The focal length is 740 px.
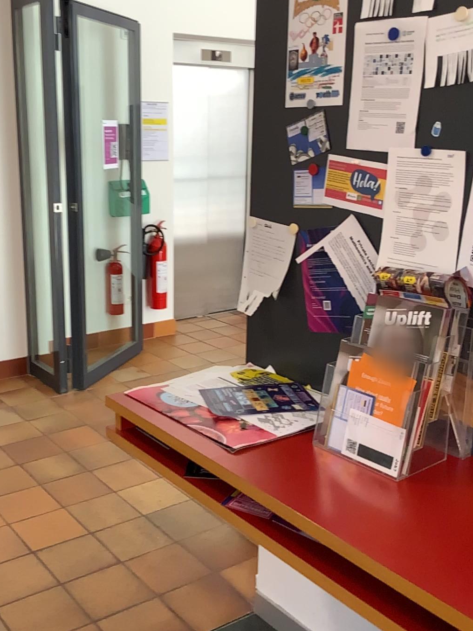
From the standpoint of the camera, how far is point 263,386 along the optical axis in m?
2.09

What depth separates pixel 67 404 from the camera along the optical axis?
4416mm

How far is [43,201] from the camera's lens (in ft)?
15.2

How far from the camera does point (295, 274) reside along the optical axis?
2.10 metres

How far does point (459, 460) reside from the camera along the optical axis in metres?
1.67

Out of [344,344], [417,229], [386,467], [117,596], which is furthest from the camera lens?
[117,596]

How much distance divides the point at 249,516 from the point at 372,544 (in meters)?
0.30

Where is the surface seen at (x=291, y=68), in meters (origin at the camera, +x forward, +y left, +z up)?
(1.99, -0.15, 0.66)

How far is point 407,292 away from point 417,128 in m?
0.38

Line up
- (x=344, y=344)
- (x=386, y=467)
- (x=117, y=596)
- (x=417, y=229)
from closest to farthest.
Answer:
(x=386, y=467)
(x=417, y=229)
(x=344, y=344)
(x=117, y=596)

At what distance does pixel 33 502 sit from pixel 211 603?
3.42 feet

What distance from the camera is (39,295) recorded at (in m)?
4.84

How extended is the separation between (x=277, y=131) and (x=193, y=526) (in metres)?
1.74

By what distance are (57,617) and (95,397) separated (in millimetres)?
2126

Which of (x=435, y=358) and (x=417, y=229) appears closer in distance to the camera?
(x=435, y=358)

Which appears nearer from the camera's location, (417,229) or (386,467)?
(386,467)

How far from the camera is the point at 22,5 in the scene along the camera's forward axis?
439 cm

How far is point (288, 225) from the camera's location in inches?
83.4

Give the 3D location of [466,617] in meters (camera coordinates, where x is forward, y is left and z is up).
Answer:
(1.17, -0.35, -0.46)

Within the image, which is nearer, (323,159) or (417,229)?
(417,229)

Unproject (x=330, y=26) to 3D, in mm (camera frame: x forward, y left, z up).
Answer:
(1870, -236, 728)

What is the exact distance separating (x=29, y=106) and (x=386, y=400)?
363cm

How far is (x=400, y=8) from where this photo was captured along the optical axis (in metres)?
1.70
